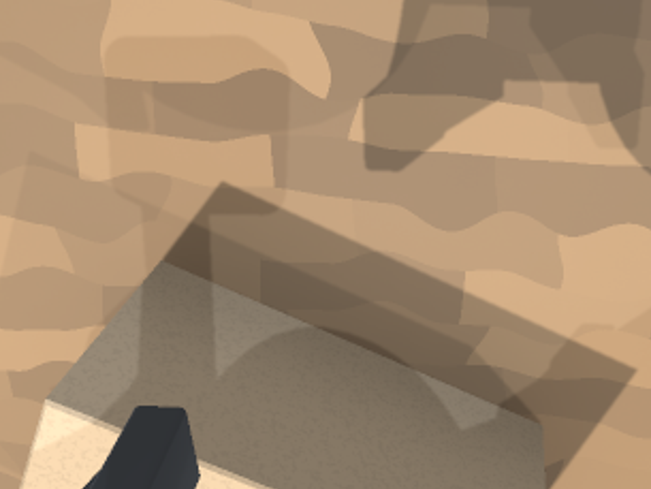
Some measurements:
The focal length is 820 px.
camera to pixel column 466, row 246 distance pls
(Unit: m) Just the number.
0.206
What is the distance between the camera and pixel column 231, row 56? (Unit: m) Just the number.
0.197
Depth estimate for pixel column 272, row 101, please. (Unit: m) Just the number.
0.200
